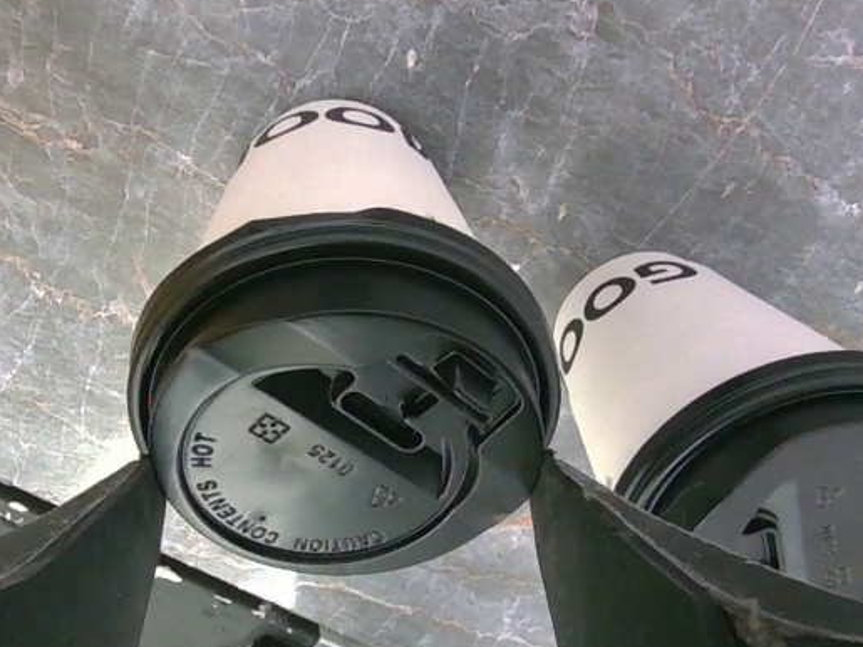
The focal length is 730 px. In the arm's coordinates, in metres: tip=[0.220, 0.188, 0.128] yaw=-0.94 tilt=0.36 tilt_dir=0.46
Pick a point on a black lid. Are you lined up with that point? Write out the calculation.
Black lid: pixel (346, 389)
Where the gripper would land: (347, 474)
Error right in the image ≈ 0.000 m
Error up in the image ≈ 0.029 m
Image right, in the arm's axes = (cos(yaw), sin(yaw)) = (cos(-0.94), sin(-0.94)) = (0.590, -0.808)
Image up, in the arm's axes = (-sin(yaw), cos(yaw)) = (0.808, 0.590)
Move = error right × image right + error up × image up = 0.000 × (0.590, -0.808) + 0.029 × (0.808, 0.590) = (0.023, 0.017) m
New position = tip + move = (0.220, 0.188) + (0.023, 0.017) = (0.243, 0.205) m
Length of the move = √(0.023² + 0.017²) = 0.029 m
Lined up (within 0.02 m)? 0.029 ≥ 0.02, so no
